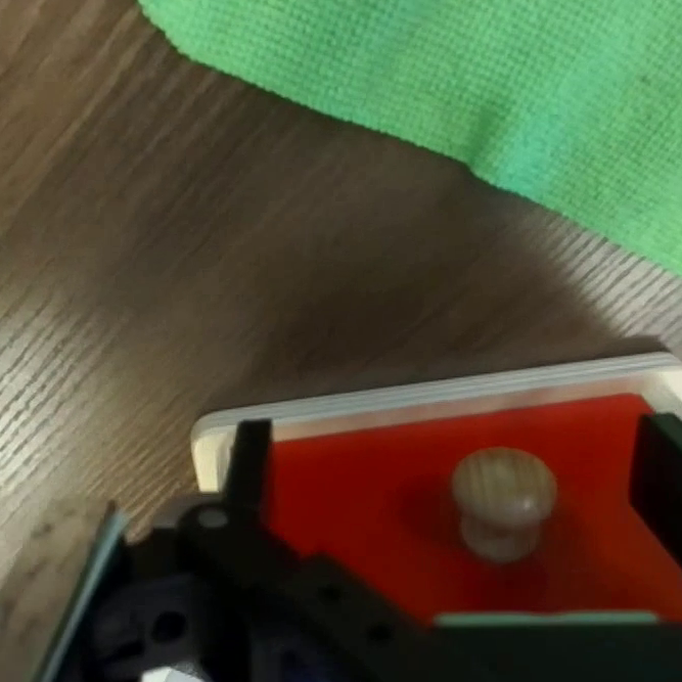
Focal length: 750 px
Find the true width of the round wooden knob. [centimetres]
2.0 centimetres.
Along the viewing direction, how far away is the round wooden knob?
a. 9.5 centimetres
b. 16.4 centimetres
b. 16.4 centimetres
